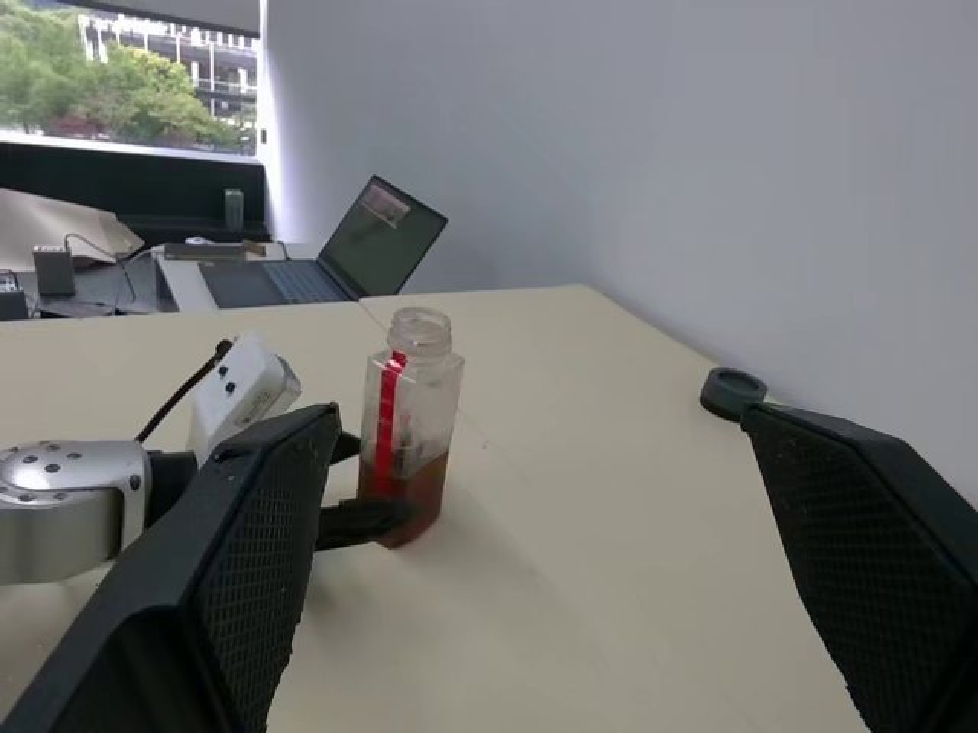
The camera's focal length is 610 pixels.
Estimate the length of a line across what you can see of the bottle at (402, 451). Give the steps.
Real size ≈ 15.8 cm
Opposite edges: (389, 547), (423, 308)
Size in the image = √((423 - 389)² + (547 - 308)²) = 241 px
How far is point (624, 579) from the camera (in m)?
0.409
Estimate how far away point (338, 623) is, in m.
0.341
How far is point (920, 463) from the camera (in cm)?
7.2
